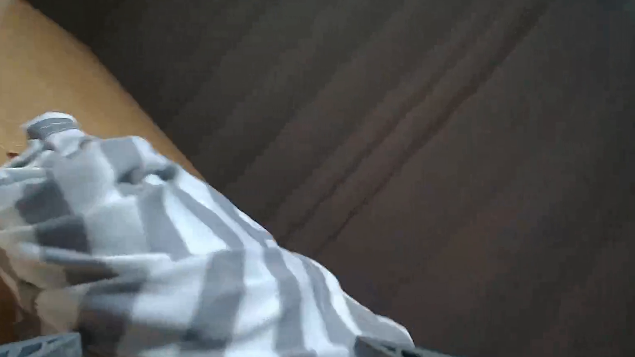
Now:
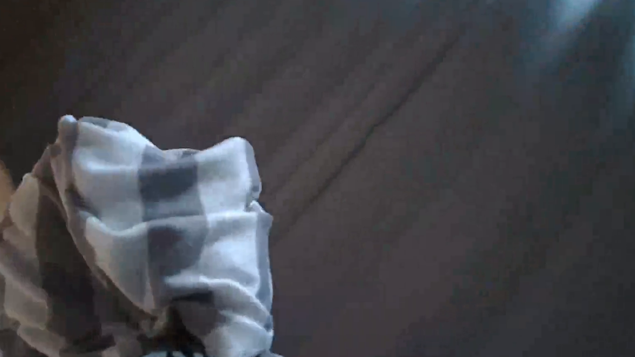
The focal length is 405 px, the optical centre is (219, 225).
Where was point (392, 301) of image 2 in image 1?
[499, 234]
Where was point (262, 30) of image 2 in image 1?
out of view
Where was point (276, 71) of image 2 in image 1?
[383, 14]
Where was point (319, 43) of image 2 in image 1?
out of view
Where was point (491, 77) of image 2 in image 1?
[592, 25]
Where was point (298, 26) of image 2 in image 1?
out of view
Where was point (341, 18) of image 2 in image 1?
out of view
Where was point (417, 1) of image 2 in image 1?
out of view
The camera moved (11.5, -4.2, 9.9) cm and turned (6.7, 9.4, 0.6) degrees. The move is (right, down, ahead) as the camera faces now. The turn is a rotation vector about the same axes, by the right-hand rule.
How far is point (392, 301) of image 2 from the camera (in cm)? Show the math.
Same point in image 1: (499, 234)
Lens distortion: too large to triangulate
Estimated depth: about 84.8 cm
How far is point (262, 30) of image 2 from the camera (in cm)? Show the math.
Same point in image 1: out of view, so can't triangulate
Estimated depth: about 128.4 cm
